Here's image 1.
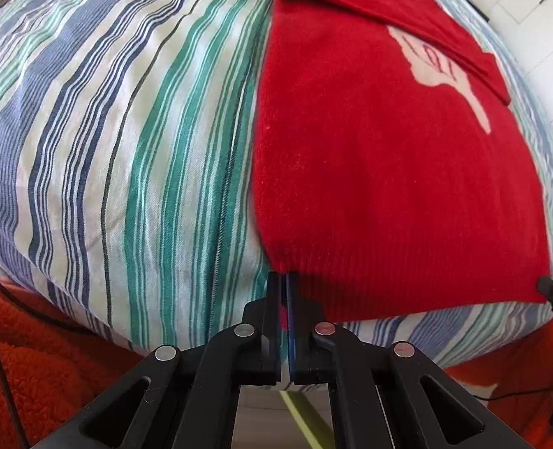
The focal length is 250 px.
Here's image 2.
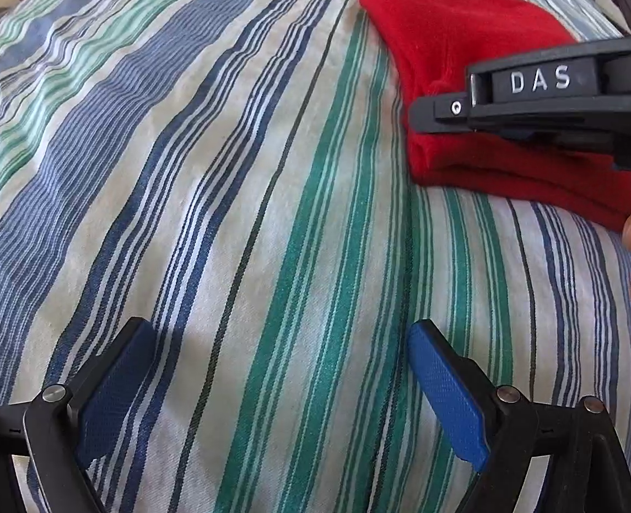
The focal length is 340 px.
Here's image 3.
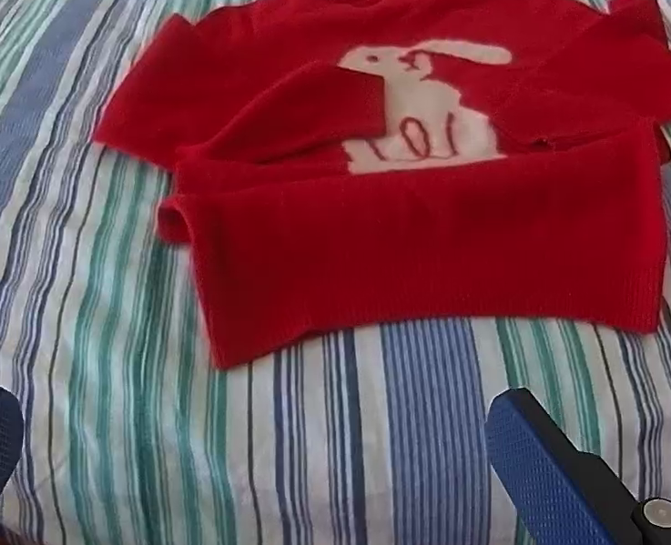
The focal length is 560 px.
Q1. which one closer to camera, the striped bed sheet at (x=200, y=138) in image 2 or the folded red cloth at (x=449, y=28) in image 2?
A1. Closer: the striped bed sheet

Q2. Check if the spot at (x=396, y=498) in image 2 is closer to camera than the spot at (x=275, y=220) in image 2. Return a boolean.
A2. true

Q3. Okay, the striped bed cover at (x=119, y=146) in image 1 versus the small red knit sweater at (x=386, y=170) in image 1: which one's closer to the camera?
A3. The striped bed cover is in front.

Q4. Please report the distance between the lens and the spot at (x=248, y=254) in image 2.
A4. Roughly 11.8 centimeters from the viewpoint.

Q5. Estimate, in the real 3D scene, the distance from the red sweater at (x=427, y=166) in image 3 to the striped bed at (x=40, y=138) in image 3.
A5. They're about 31.5 centimeters apart.

